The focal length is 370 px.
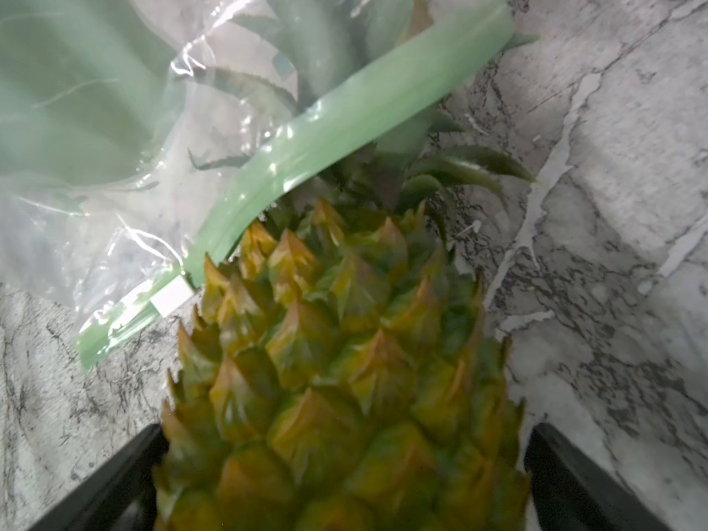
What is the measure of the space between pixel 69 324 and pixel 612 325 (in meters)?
0.29

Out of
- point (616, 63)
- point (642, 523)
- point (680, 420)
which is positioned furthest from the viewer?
point (616, 63)

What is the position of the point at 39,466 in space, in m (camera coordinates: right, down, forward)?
(-0.186, 0.110, 0.224)

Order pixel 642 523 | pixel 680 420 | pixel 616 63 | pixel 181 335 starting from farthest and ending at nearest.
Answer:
1. pixel 616 63
2. pixel 680 420
3. pixel 181 335
4. pixel 642 523

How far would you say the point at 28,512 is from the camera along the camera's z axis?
0.726ft

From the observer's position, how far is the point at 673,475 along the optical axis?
122 mm

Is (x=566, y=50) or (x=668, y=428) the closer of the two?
(x=668, y=428)

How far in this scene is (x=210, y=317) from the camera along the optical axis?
0.09 metres

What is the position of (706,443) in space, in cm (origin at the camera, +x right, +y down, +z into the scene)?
(11.0, 5.2, 12.1)

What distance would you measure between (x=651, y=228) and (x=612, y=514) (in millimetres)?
103

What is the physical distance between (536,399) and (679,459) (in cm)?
4.2

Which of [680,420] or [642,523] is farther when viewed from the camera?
[680,420]

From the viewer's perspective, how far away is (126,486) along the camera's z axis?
0.263ft

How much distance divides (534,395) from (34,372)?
0.945 feet

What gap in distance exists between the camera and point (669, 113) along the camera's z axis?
13.6 cm

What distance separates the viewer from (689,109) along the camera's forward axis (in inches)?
5.28

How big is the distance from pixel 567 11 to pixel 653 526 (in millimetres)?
174

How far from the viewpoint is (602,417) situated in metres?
0.13

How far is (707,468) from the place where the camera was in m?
0.12

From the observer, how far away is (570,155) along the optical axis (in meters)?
0.15

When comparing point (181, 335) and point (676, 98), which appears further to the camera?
point (676, 98)

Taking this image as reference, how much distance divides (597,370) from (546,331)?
0.063 feet

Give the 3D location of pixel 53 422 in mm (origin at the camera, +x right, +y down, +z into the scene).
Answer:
(-180, 87, 225)
